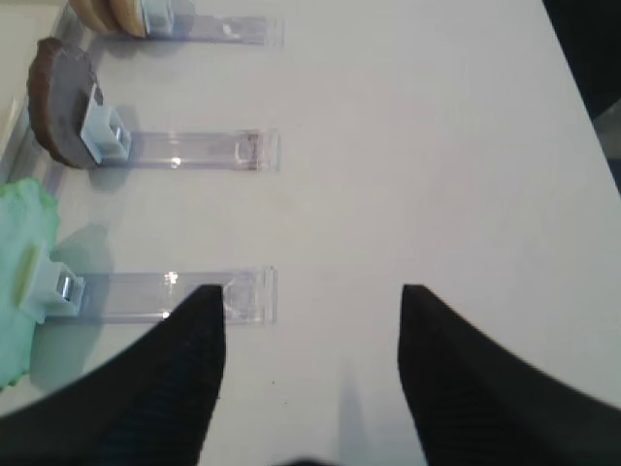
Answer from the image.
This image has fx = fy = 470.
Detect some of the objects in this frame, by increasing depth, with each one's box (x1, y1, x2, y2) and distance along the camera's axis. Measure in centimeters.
brown cookie: [27, 38, 103, 168], 31.4 cm
clear plastic slide holder: [46, 267, 278, 324], 32.6 cm
clear plastic slide holder: [102, 130, 280, 171], 38.8 cm
clear plastic slide holder: [147, 14, 284, 47], 46.2 cm

